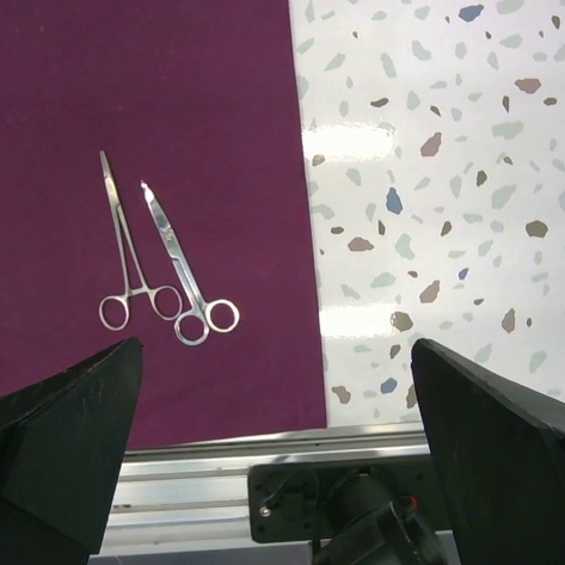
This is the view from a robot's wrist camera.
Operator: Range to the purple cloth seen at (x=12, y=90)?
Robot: 353 mm
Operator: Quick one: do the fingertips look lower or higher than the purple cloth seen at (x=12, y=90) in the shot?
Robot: lower
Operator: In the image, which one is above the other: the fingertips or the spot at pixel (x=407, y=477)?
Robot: the fingertips
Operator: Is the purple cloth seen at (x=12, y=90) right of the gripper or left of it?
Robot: left
